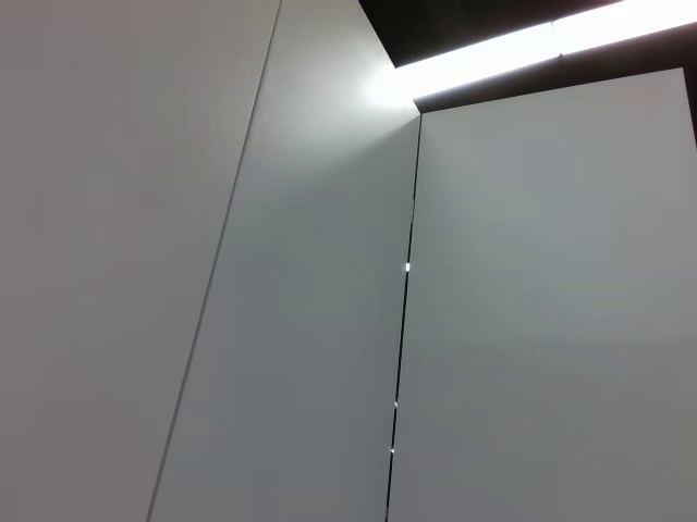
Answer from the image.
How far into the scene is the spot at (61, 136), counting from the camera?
44.0 centimeters
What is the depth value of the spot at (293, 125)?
71.3 centimeters
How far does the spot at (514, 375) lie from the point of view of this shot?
84.4 centimeters
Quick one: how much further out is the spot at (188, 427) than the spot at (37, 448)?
12.0 centimeters
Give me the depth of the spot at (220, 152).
59.0 centimeters
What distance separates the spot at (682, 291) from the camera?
80.8 centimeters
